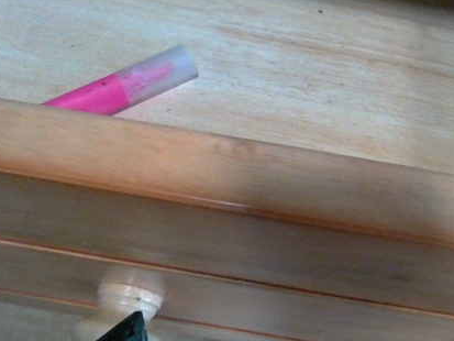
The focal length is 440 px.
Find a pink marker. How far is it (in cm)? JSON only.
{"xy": [158, 74], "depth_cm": 19.3}
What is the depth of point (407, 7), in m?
0.23
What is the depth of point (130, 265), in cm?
9.8
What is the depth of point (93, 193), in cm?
7.1
